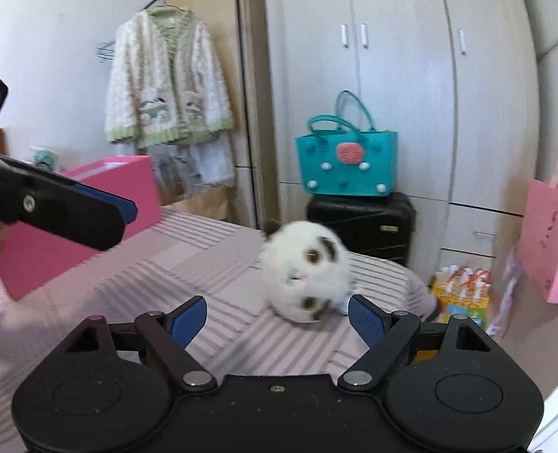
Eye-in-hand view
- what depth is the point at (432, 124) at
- 75.0 centimeters or so.
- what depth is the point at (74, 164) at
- 114.7 centimeters or so.
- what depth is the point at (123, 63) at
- 75.2 centimeters or so.
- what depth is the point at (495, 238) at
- 76.5 centimeters or so.
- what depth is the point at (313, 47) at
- 82.1 centimeters or so.
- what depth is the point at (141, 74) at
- 81.6 centimeters or so.
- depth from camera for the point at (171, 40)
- 86.0 centimeters.
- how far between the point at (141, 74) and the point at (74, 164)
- Straight line: 72.1 centimeters.
